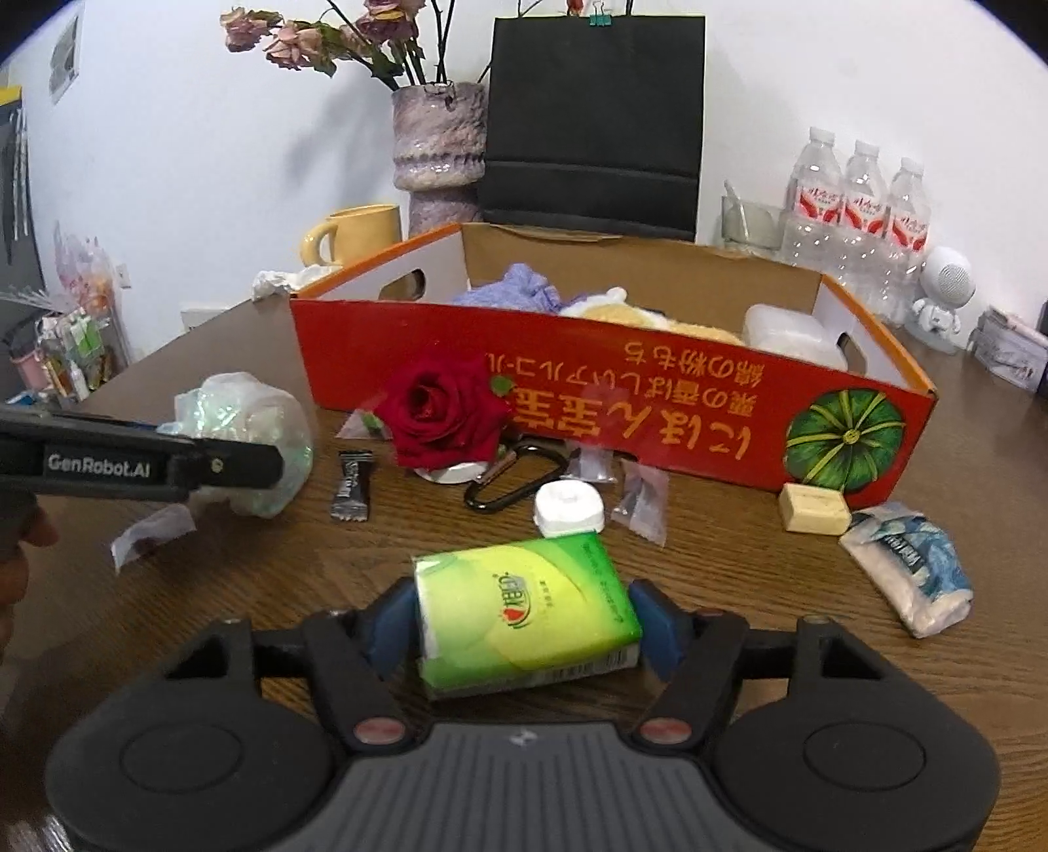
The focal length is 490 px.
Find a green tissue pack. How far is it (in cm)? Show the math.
Location: (525, 613)
Opposite edges: (422, 629), (628, 599)
Size in the image = √((628 - 422)² + (629 - 599)²) = 208 px
Physical size ≈ 5.6 cm
Depth = focal length · physical size / size in the image = 490 · 5.6 / 208 = 13.2 cm
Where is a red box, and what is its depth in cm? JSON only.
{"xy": [696, 406], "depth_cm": 20.2}
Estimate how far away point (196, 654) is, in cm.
6.8
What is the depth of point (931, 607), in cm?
14.0
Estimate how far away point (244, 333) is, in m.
0.40
